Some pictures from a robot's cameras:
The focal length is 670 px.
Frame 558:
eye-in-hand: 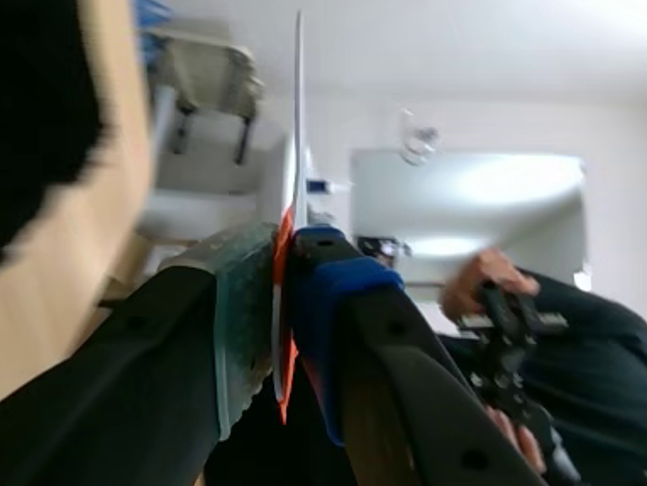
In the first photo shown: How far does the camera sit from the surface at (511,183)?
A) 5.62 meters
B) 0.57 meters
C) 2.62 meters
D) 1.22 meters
C

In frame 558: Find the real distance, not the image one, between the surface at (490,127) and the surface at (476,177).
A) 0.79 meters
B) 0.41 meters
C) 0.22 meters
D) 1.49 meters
C

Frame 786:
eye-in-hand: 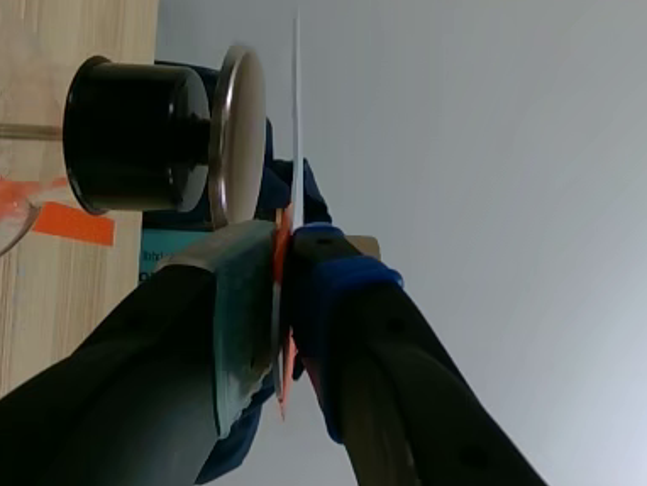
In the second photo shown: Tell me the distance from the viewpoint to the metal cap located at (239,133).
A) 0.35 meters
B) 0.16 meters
B

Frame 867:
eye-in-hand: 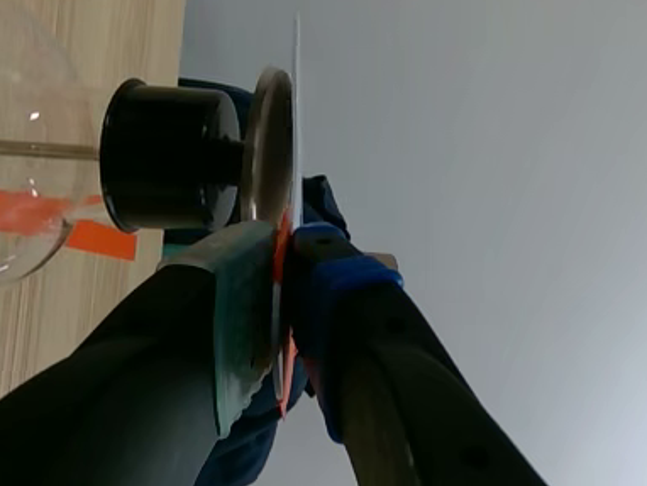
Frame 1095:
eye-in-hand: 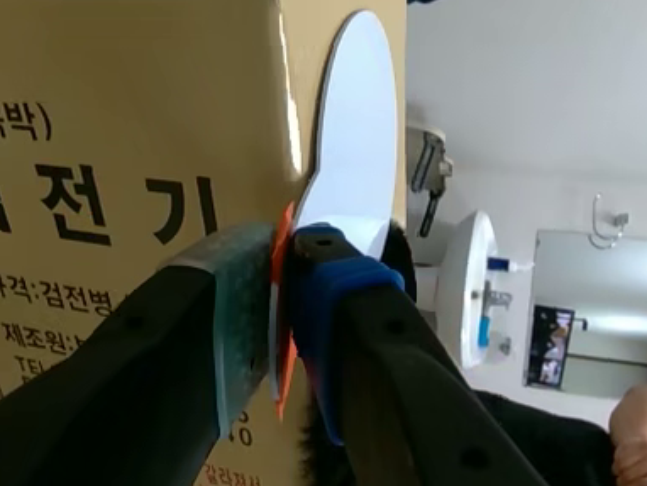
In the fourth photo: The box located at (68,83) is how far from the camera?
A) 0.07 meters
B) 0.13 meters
B

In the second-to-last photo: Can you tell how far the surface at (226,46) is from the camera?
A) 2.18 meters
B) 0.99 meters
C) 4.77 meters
B

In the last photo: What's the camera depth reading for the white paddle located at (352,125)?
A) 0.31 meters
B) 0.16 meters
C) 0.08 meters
B

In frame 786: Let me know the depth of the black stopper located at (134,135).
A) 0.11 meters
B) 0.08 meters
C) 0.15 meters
C

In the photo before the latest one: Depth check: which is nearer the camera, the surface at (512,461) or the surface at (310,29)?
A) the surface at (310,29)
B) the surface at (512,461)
B

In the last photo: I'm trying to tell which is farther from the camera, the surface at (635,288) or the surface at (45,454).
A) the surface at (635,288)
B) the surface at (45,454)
A

